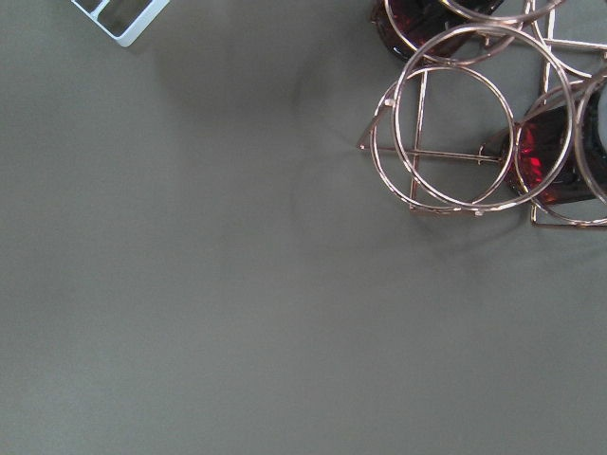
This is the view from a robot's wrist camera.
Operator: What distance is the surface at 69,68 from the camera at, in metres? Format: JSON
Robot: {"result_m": 0.319}
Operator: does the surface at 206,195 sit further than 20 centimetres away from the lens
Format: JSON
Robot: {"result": true}
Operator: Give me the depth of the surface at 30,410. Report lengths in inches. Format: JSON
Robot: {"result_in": 12.8}
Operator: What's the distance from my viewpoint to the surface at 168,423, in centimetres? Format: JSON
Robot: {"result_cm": 32.6}
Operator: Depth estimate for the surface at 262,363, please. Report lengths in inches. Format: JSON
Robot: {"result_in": 12.8}
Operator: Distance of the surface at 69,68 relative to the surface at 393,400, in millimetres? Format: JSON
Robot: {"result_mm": 338}
